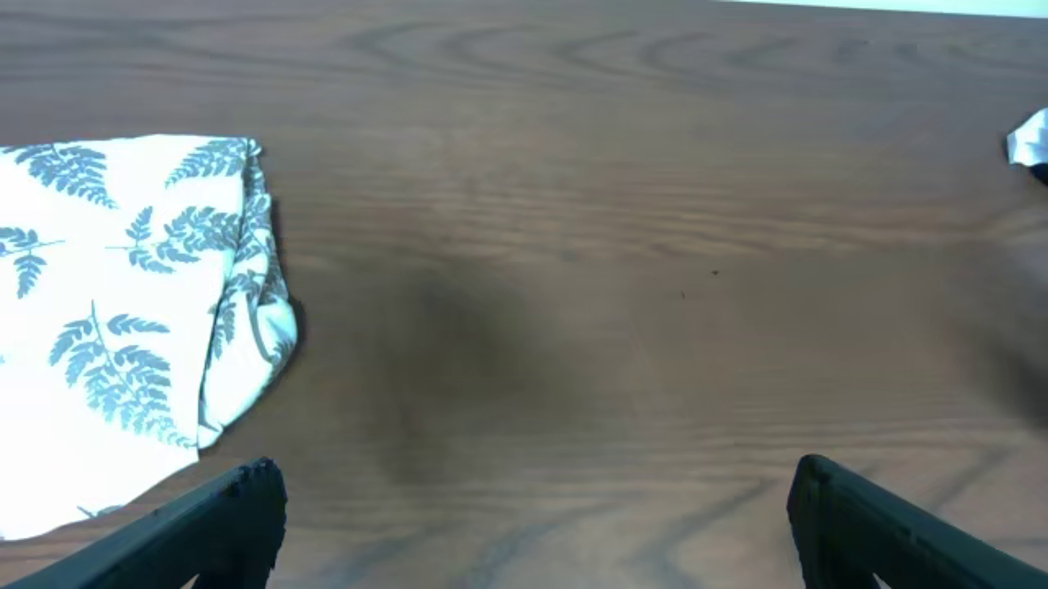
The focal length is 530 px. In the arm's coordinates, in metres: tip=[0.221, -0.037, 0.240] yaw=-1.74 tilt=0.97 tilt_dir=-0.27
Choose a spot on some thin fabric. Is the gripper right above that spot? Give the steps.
Thin fabric: pixel (148, 318)
Where the gripper would land: (460, 557)
Gap right in the image ≈ -0.188 m
Gap up in the image ≈ 0.117 m
Image right, in the arm's axes = (cos(yaw), sin(yaw)) = (cos(-1.74), sin(-1.74)) = (-0.168, -0.986)
Image up, in the arm's axes = (-sin(yaw), cos(yaw)) = (0.986, -0.168)
Move = gap right · image right + gap up · image up = -0.188 · (-0.168, -0.986) + 0.117 · (0.986, -0.168) = (0.147, 0.166) m
Goal = tip + move = (0.221, -0.037) + (0.147, 0.166) = (0.368, 0.129) m
Length of the move = √(0.147² + 0.166²) = 0.222 m
Lined up (within 0.02 m)? 0.222 ≥ 0.02, so no
